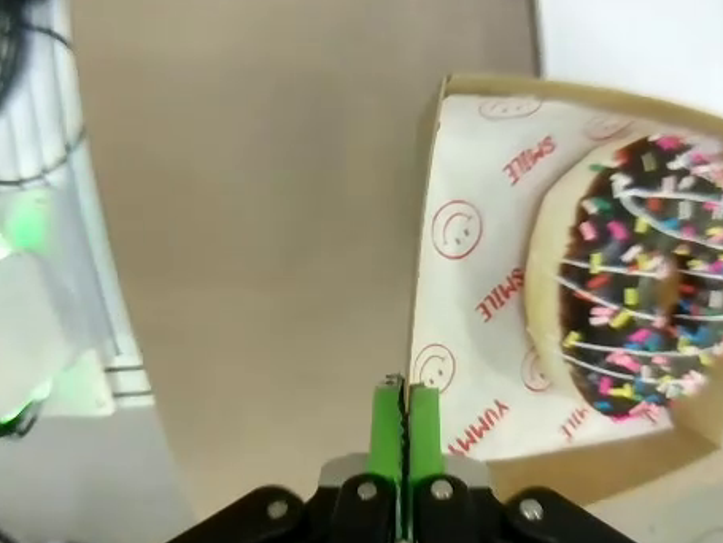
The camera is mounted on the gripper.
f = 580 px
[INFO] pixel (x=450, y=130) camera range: 0.16 metres
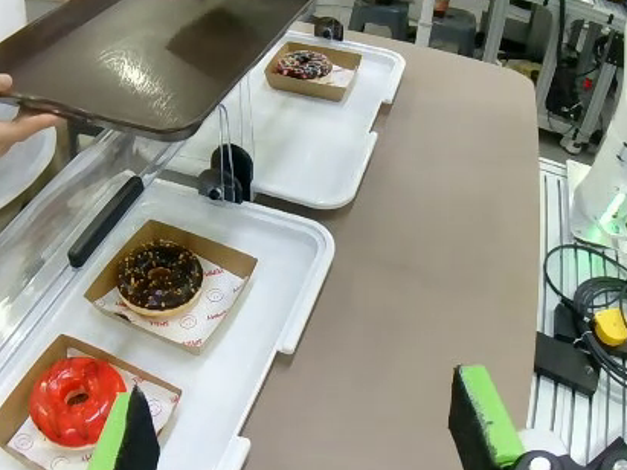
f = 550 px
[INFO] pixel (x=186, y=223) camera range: 0.64 metres
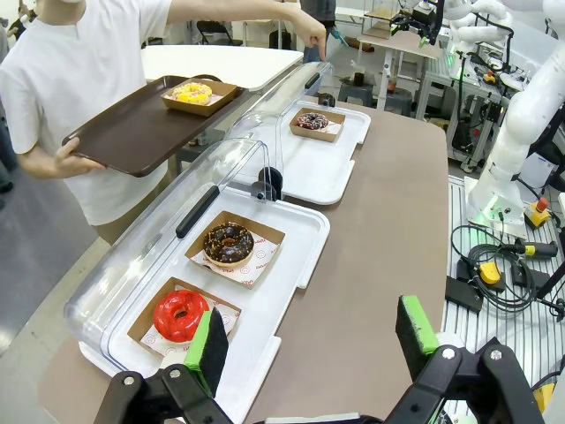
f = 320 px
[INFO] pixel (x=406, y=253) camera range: 0.61 metres
